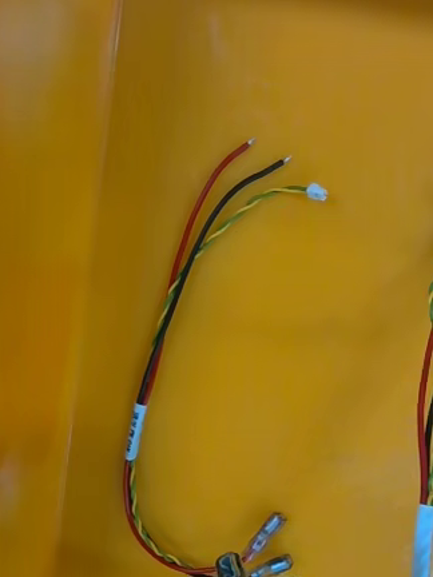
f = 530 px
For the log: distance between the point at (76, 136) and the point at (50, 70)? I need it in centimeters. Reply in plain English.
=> The point at (76, 136) and the point at (50, 70) sit about 2.5 cm from each other.
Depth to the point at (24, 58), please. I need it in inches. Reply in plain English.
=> The range from the camera to the point at (24, 58) is 5.4 in.
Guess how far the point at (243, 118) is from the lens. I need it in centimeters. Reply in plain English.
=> Relative to the camera, the point at (243, 118) sits at a depth of 17.6 cm.
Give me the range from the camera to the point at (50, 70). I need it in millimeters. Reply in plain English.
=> In this image, the depth of the point at (50, 70) is roughly 149 mm.
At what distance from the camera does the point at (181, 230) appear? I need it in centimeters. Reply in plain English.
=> From where the picture was taken, the point at (181, 230) is about 18.5 cm away.
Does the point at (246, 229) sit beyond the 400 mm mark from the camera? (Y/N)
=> N
